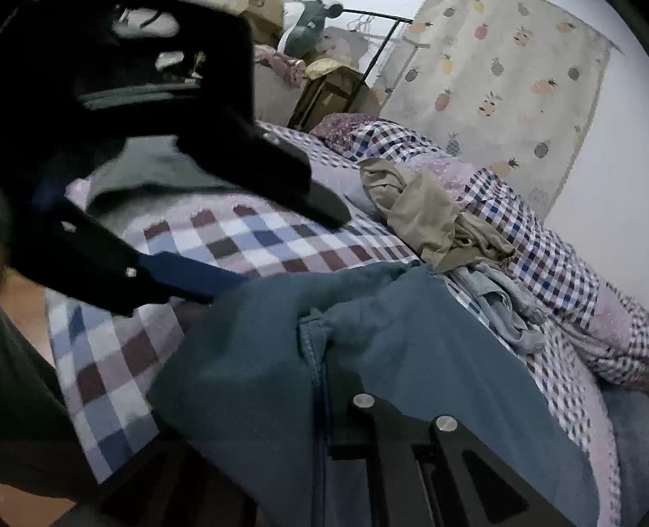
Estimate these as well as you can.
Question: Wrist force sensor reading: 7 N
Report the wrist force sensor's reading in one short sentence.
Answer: The wrist force sensor reads 7 N.

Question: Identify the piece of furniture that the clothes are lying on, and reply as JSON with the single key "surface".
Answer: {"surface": "bed"}

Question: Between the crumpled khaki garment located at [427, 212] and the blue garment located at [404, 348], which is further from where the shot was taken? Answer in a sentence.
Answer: The crumpled khaki garment is deeper.

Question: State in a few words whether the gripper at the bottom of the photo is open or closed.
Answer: Closed on the fabric

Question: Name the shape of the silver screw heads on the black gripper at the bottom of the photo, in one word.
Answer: Round

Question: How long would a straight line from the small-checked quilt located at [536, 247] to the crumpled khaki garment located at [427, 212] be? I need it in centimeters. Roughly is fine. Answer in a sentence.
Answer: That's roughly 57 centimetres.

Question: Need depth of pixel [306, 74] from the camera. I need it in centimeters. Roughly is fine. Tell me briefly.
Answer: Approximately 115 centimetres.

